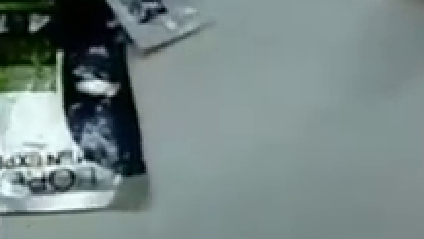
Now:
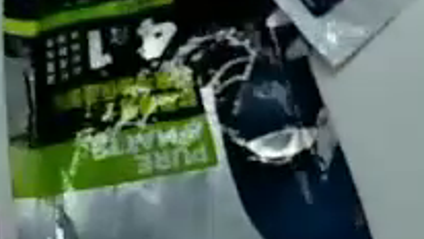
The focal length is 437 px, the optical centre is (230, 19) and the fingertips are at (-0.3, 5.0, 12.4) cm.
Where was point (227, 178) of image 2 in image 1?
[59, 100]
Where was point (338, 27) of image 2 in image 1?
[151, 31]
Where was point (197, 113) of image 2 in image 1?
[50, 63]
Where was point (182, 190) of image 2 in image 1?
[30, 102]
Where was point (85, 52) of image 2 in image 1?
out of view
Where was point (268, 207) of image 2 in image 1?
[80, 121]
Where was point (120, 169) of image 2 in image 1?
out of view
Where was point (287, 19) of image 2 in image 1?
[119, 22]
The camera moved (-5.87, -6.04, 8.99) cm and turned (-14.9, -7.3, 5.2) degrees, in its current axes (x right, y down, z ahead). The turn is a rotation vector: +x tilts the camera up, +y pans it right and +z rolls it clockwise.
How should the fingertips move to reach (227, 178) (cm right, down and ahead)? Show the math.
Match in image 1: (59, 100)
Lens distortion: noticeable, but triangulation still works here
With the camera's turn undone = (59, 100) rotated by (14.9, 7.3, -5.2) degrees = (125, -4)
Disparity in y = -4 - 178 = -182 px
Pixels from centre = -4 - 19 = -23 px
Depth = (focal length × move down - pixels from centre × move ahead) / disparity = (437 × (-6.04) - (-23) × 8.99) / (-182) = (-2639.48 - (-206.77)) / (-182) = -2432.71 / (-182) = 13.4 cm
Right of the camera ≈ -0.1 cm
Down from the camera ≈ 5.1 cm
Offset = (right, down, depth) - fingertips = (-0.1, 5.1, 13.4) - (-0.3, 5.0, 12.4) = (0.2, 0.1, 1.0) cm
Would closing now pinch that exact spot? maybe
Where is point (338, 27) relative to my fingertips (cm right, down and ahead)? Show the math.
Match in image 1: (151, 31)
Lens distortion: small
With the camera's turn undone = (151, 31) rotated by (14.9, 7.3, -5.2) degrees = (203, -79)
Disparity in x = 203 - 338 = -135 px
Pixels from centre = 203 - 230 = -27 px
Depth = (focal length × move right - pixels from centre × move ahead) / disparity = (437 × (-5.87) - (-27) × 8.99) / (-135) = (-2565.19 - (-242.73)) / (-135) = -2322.46 / (-135) = 17.2 cm
Right of the camera = (x - centre x) × depth / focal length = (338 - 230) × 17.2 / 437 = 4.3 cm
Down from the camera = (y - centre y) × depth / focal length = (27 - 19) × 17.2 / 437 = 0.3 cm
Offset = (right, down, depth) - fingertips = (4.3, 0.3, 17.2) - (-0.3, 5.0, 12.4) = (4.6, -4.7, 4.8) cm
Would closing now pinch that exact spot? no
